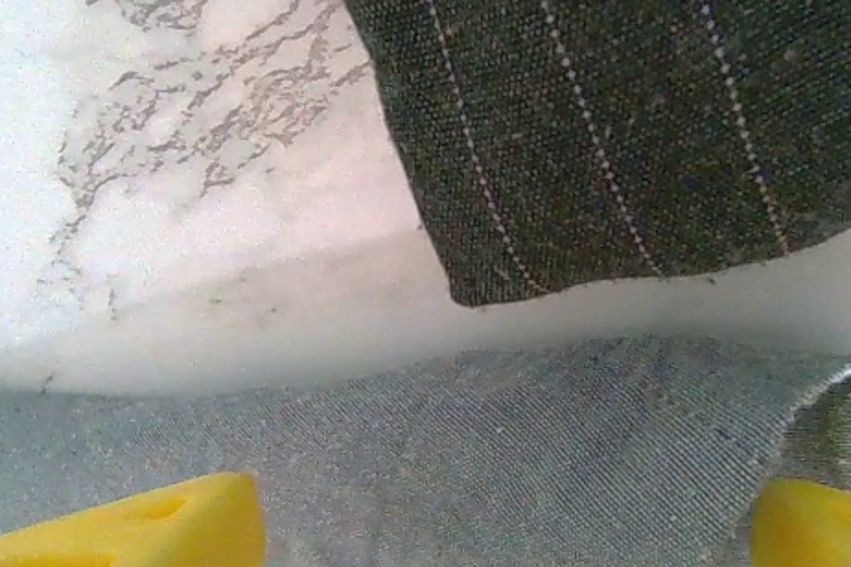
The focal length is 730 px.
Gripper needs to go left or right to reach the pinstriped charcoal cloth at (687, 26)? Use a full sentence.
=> Horizontally, the pinstriped charcoal cloth at (687, 26) is offset from the gripper to the right.
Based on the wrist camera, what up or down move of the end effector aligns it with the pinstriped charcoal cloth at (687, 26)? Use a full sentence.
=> The vertical component of the pinstriped charcoal cloth at (687, 26)'s offset from the gripper axis, in the wrist image, is 6.3 cm up.
